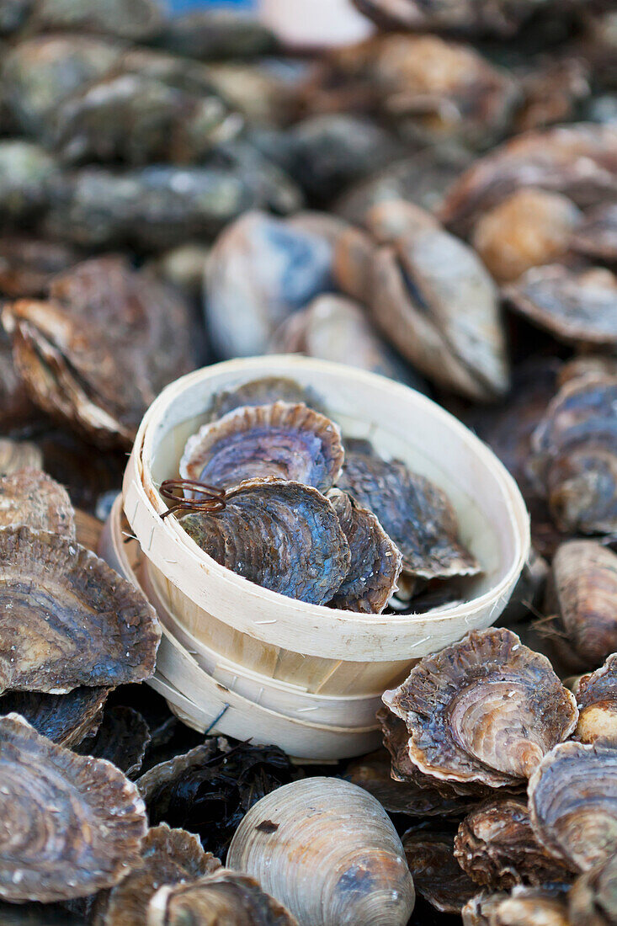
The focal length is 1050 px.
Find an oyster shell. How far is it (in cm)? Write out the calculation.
Pixel: (482, 710)
Edge pixels: (394, 713), (573, 700)
Size in the image = sqrt((573 - 394)**2 + (713 - 700)**2) = 179 px
Physical size ~ 7.4 cm
Distance = focal length * physical size / size in the image = 1050 * 7.4 / 179 = 43.4 cm
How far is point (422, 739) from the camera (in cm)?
42.4
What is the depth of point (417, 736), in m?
0.42
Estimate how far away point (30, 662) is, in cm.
42.3
